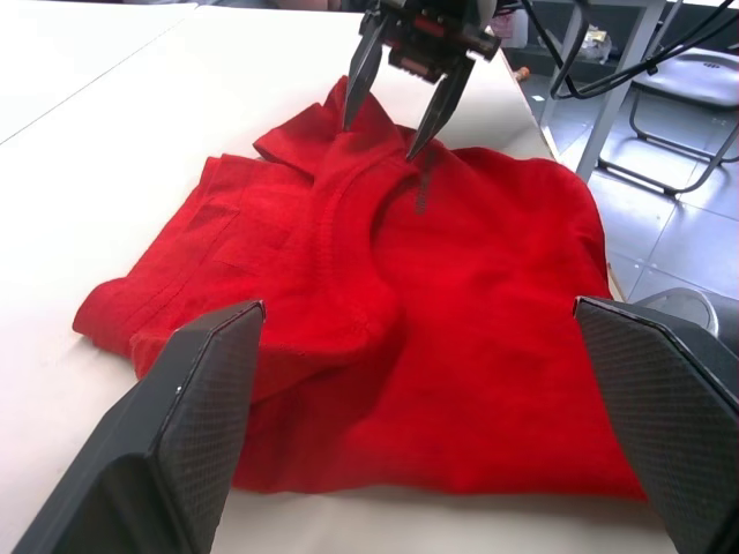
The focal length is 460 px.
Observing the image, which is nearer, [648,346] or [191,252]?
[648,346]

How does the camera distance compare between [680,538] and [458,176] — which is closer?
[680,538]

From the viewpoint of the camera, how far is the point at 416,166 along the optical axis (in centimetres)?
27.8

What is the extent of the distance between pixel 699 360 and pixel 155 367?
82 mm

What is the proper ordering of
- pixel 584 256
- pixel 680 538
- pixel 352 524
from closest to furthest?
pixel 680 538 → pixel 352 524 → pixel 584 256

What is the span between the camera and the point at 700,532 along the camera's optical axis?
0.209 ft

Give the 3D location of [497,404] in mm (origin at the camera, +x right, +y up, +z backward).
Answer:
(45, -44, -155)

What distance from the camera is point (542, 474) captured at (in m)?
0.13

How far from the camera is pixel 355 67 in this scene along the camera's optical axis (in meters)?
0.27

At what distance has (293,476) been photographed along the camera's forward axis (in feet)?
0.47

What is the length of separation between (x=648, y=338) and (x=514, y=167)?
0.722 ft

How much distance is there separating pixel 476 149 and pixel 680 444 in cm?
25.5

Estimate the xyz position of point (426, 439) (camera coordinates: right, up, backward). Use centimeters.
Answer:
(2.0, -5.3, -14.7)

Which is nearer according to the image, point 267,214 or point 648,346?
point 648,346

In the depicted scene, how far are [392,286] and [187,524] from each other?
149mm

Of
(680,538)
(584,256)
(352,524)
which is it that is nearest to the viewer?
(680,538)

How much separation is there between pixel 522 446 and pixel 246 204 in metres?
0.18

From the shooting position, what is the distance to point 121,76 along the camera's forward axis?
439mm

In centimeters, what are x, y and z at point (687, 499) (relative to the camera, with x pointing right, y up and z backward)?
(4.8, -3.3, -6.6)

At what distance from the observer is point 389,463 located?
5.56 inches

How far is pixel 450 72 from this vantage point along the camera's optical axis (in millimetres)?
259

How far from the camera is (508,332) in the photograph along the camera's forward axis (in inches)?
6.99

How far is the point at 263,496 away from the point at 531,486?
3.23 inches
